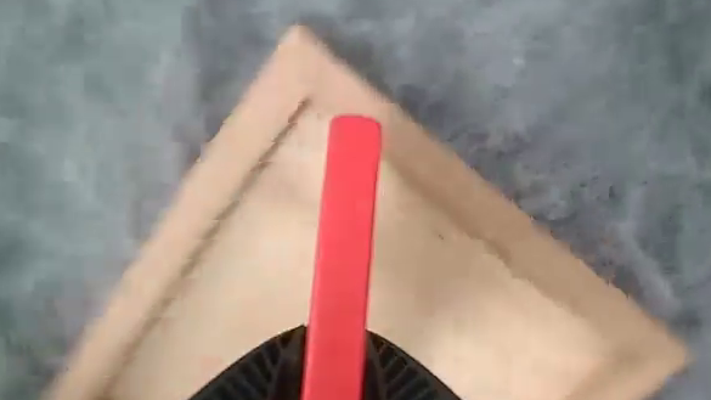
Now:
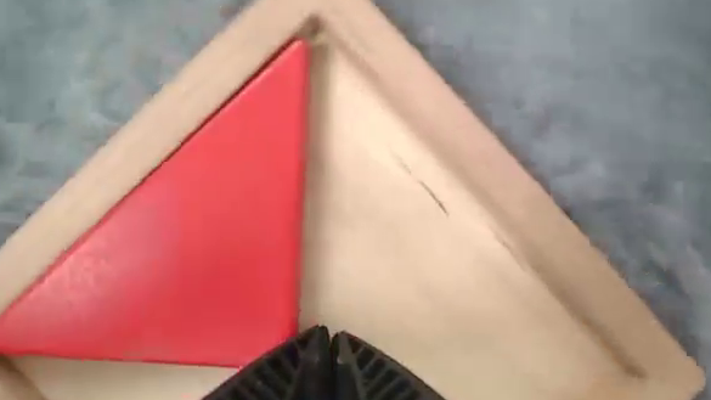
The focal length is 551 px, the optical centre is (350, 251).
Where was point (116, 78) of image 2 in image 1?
[110, 158]
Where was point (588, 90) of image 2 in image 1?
[541, 120]
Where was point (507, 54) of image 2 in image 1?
[462, 95]
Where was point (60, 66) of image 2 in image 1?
[58, 152]
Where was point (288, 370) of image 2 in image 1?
on the gripper
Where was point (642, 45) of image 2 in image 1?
[593, 71]
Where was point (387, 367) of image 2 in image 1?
on the gripper
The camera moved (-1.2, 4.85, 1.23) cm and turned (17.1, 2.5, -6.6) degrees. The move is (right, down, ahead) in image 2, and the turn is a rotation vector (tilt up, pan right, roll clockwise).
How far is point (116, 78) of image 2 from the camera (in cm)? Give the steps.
Same point in image 1: (110, 158)
Lens distortion: small
Corrected for the turn = (110, 158) rotated by (-17.1, -2.5, 6.6) degrees = (87, 295)
Shift in y = 295 − 78 = 217 px
Pixels from centre = 295 − 251 = 44 px
Depth = (focal length × move down − pixels from centre × move ahead) ÷ shift = (551 × 4.85 − 44 × 1.23) ÷ 217 = (2672.35 − 54.12) ÷ 217 = 2618.23 ÷ 217 = 12.1 cm
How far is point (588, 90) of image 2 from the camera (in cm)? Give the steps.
Same point in image 1: (541, 120)
Lens distortion: small
Corrected for the turn = (541, 120) rotated by (-17.1, -2.5, 6.6) degrees = (515, 308)
Shift in y = 308 − 90 = 218 px
Pixels from centre = 308 − 251 = 57 px
Depth = (focal length × move down − pixels from centre × move ahead) ÷ shift = (551 × 4.85 − 57 × 1.23) ÷ 218 = (2672.35 − 70.11) ÷ 218 = 2602.24 ÷ 218 = 11.9 cm
